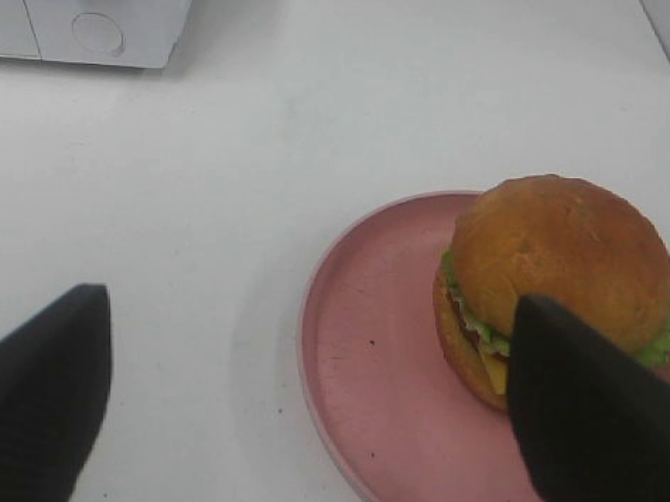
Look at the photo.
The gripper's remaining advance to be level with the golden-bunned burger is 178 mm.
Seen from the camera, the round pink plate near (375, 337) lies at a depth of 394 mm.
The left-right offset of the golden-bunned burger with respect to the end effector is 104 mm to the right.
With the gripper as reference, the round pink plate sits to the right.
